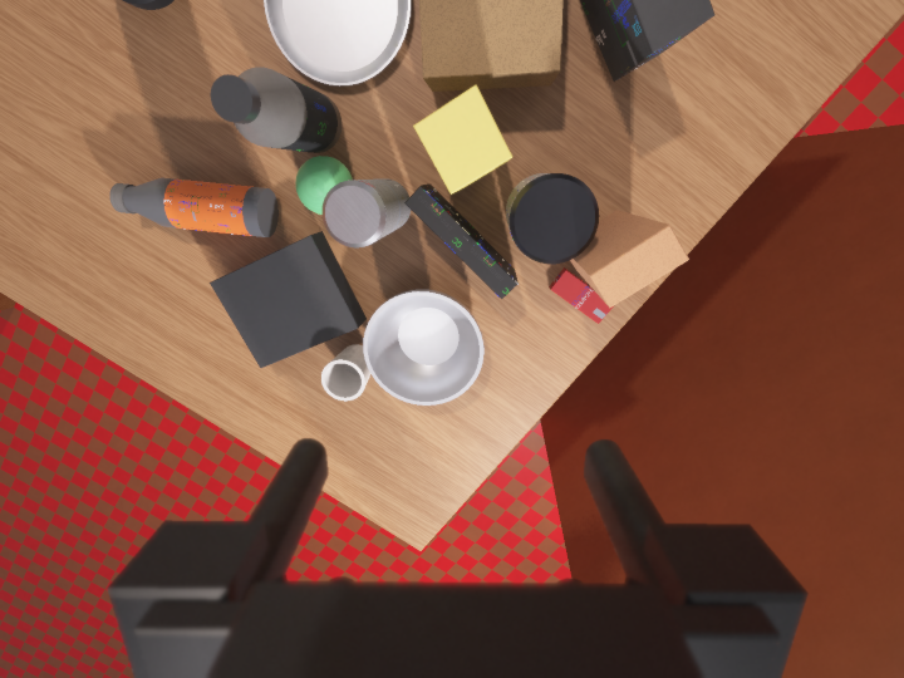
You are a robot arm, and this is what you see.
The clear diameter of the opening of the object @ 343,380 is 41 millimetres.
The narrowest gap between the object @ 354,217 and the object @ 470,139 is 51 millimetres.
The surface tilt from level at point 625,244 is 89°.
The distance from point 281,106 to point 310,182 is 93 millimetres.
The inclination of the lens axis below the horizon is 70°.
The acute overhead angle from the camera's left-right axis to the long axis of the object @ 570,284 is 35°.
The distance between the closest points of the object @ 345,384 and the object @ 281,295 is 20 millimetres.
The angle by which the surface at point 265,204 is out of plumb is 0°.
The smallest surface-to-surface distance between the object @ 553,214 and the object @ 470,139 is 24 millimetres.
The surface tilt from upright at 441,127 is 90°.
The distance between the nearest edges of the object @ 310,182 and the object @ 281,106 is 6 millimetres.
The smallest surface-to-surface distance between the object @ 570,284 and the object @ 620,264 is 5 millimetres.
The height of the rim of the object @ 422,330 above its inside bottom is 45 millimetres.
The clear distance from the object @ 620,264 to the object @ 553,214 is 6 millimetres.
